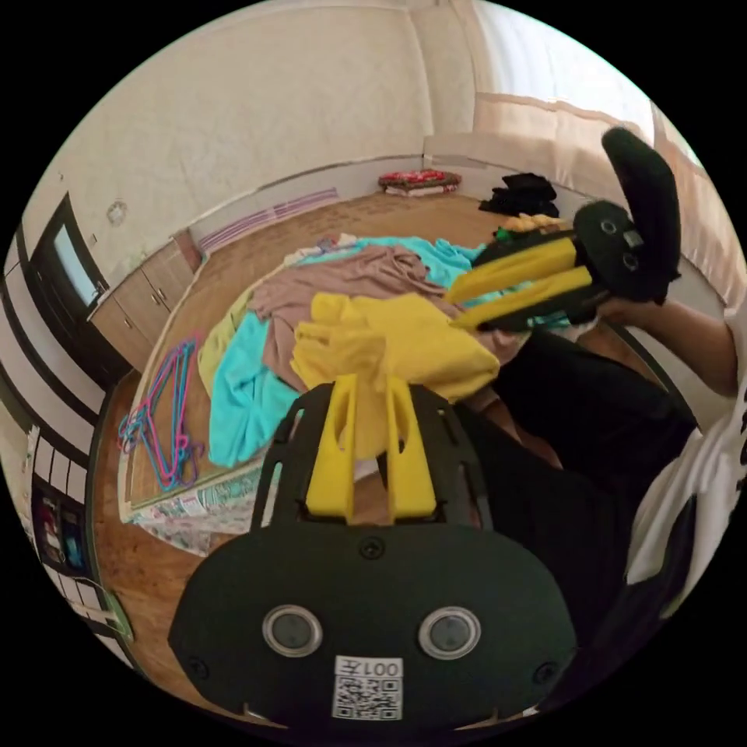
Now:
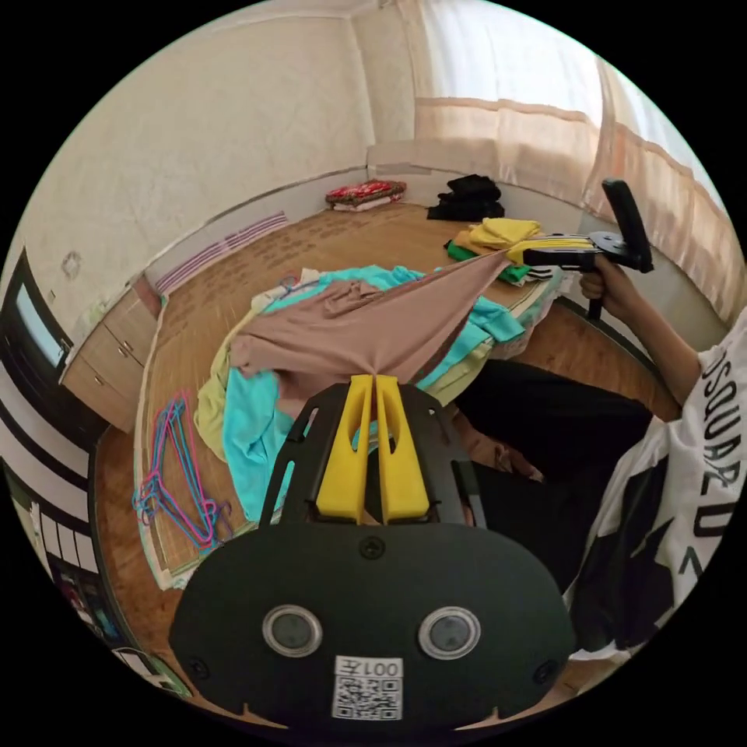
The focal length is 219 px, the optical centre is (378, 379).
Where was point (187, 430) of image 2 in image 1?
[189, 367]
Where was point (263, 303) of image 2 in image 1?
[296, 258]
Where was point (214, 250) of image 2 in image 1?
[261, 216]
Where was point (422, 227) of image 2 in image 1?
[472, 216]
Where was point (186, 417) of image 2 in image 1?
[193, 355]
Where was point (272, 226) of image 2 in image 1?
[322, 201]
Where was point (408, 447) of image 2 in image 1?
moved
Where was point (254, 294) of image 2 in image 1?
[289, 253]
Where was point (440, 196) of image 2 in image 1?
[494, 190]
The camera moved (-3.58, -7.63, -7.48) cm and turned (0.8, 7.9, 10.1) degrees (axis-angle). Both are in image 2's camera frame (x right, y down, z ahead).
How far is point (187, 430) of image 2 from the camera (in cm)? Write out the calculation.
Match in image 1: (189, 367)
Lens distortion: too large to triangulate
Estimated depth ≈ 48.7 cm
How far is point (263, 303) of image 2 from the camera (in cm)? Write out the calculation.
Match in image 1: (296, 258)
Lens distortion: too large to triangulate
Estimated depth ≈ 72.4 cm
